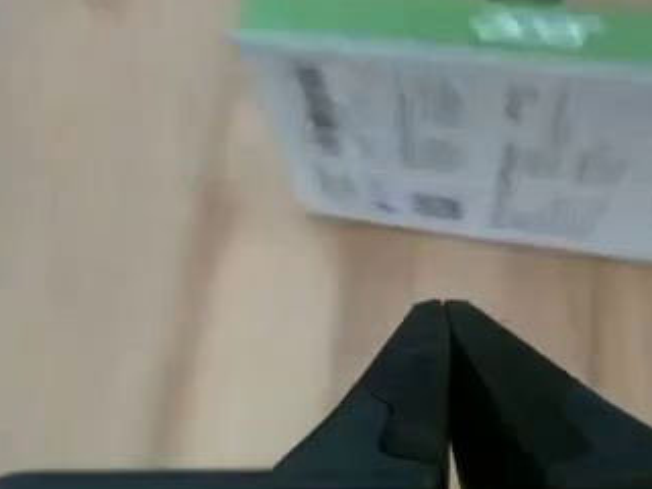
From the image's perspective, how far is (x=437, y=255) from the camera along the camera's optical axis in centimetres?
18.8

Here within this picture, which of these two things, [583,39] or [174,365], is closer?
[583,39]

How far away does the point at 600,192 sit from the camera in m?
0.15

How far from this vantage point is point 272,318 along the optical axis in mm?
192

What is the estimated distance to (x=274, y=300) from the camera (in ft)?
0.63

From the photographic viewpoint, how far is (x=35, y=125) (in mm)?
226

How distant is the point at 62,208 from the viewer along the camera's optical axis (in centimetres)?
21.4

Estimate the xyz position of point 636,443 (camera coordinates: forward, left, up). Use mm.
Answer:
(60, -29, -19)

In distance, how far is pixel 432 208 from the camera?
17.4 centimetres

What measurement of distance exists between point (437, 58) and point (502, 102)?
1.7 centimetres

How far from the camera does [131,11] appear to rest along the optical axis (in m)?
0.23

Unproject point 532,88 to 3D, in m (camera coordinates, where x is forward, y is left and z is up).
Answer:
(0.117, -0.038, 0.029)

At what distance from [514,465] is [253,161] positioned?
0.15 m

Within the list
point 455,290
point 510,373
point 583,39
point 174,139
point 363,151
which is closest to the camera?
point 510,373

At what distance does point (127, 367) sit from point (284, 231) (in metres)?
0.06

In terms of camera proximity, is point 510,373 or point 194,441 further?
point 194,441

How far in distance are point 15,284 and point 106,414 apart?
0.05m

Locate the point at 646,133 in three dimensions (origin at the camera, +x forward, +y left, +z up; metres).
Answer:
(0.120, -0.061, 0.021)

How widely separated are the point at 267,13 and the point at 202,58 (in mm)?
105

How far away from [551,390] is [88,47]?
210mm

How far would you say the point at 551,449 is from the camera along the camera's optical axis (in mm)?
60

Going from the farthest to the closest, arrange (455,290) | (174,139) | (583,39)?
(174,139)
(455,290)
(583,39)

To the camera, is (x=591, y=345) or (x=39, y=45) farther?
(x=39, y=45)
